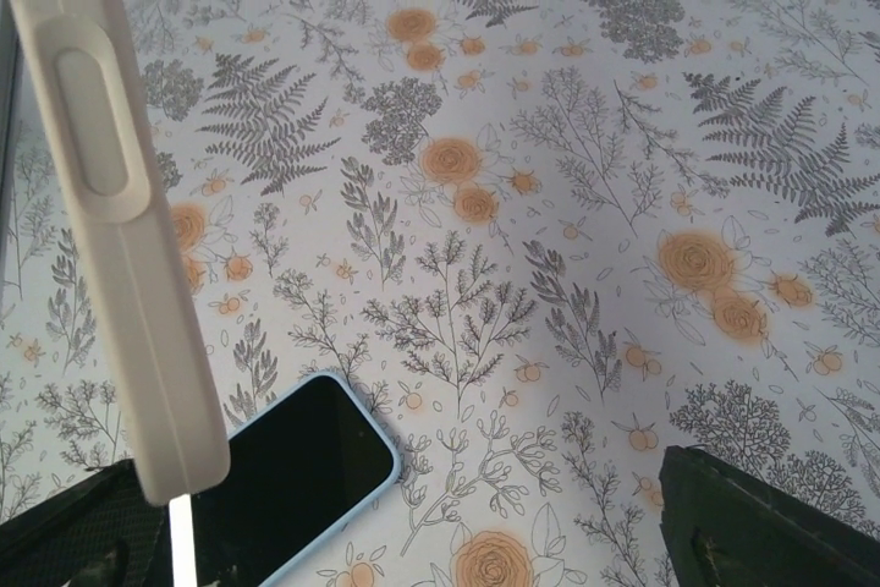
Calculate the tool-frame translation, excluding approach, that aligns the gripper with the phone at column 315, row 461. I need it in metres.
0.052 m to the left / 0.125 m down
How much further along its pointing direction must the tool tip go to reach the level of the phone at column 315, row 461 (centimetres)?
~14.0 cm
